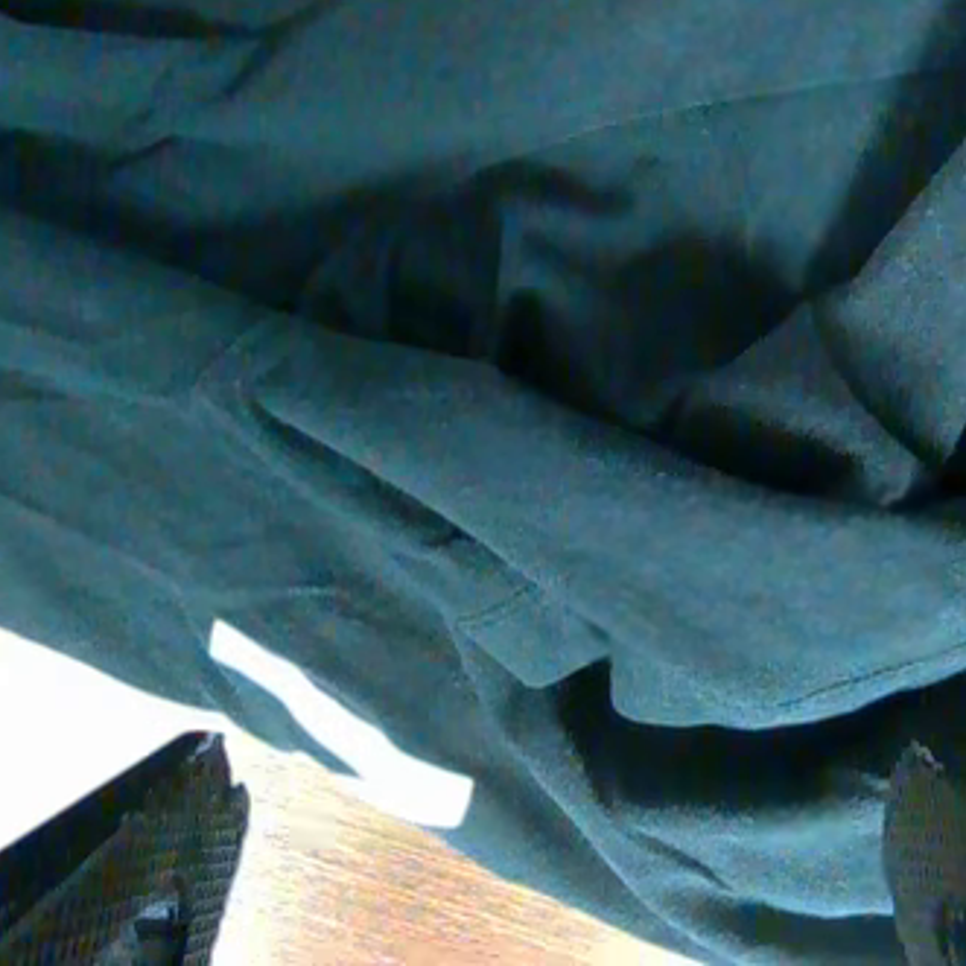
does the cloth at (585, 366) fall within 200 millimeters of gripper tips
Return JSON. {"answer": true}
